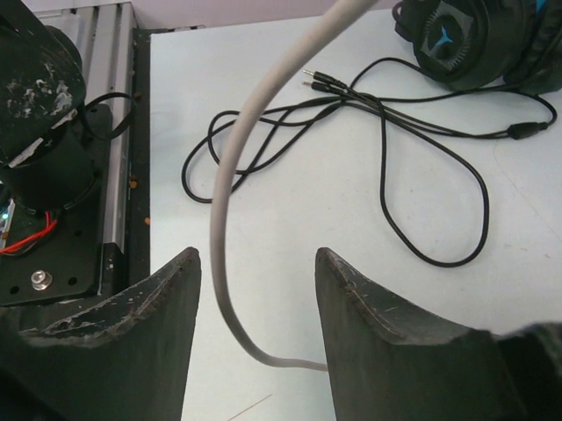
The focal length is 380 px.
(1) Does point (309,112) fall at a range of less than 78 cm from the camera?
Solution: yes
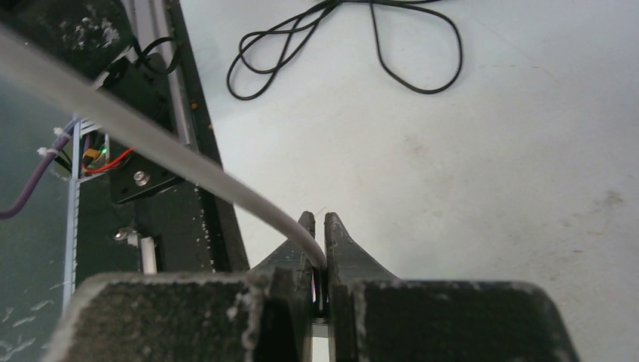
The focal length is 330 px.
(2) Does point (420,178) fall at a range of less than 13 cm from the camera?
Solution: no
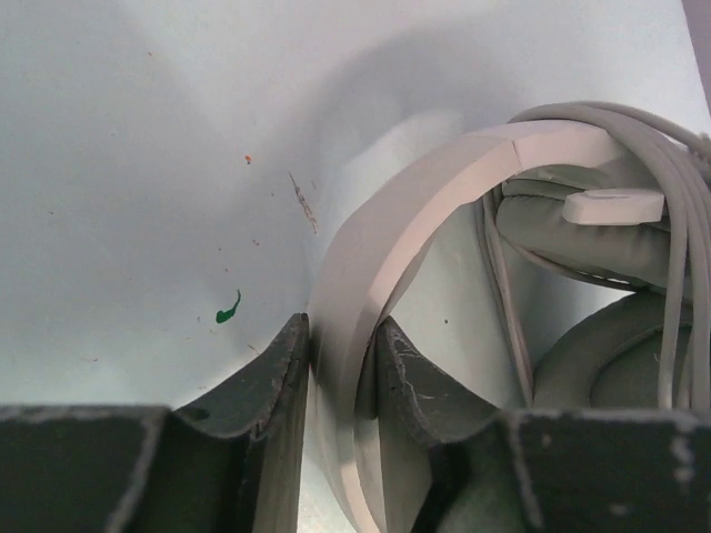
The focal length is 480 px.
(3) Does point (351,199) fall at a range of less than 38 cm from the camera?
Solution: yes
